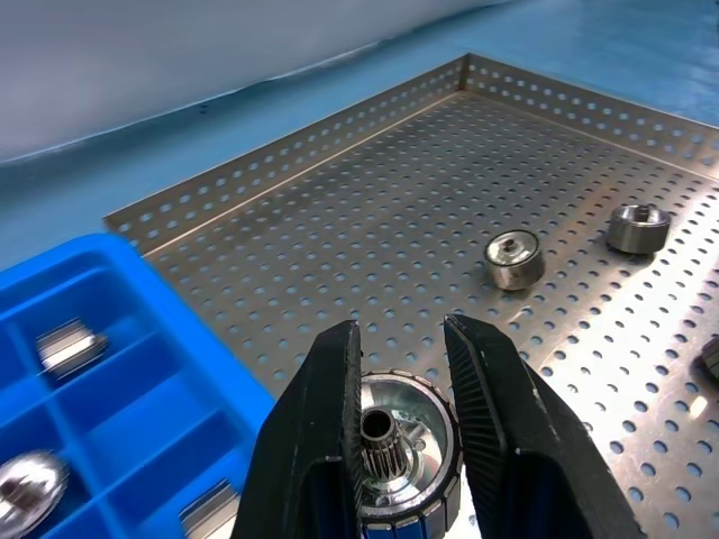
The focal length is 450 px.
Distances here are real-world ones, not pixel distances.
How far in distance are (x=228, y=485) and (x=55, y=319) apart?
132 millimetres

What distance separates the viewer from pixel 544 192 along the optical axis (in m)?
0.364

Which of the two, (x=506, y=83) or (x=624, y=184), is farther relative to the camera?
(x=506, y=83)

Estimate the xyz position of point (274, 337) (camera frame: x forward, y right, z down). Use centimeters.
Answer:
(26.6, -5.2, 3.8)

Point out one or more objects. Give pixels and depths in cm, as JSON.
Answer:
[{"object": "shiny ribbed roller", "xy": [403, 458], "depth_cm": 9.0}]

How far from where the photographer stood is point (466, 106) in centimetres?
47.1

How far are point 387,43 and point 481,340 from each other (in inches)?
23.61

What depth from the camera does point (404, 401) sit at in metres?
0.101

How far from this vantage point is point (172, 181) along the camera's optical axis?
38.7 centimetres

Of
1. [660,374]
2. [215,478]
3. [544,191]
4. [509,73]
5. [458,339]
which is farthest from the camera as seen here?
[509,73]

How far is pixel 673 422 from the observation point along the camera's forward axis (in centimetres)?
22.8

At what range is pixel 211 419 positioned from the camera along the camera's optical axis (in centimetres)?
17.9

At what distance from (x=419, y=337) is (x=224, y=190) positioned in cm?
19.7

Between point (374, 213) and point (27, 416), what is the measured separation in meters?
0.246

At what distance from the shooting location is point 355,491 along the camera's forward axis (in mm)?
66

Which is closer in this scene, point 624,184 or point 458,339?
point 458,339

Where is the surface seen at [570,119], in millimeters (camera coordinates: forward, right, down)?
(429, 205, -153)

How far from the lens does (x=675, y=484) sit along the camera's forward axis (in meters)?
0.207
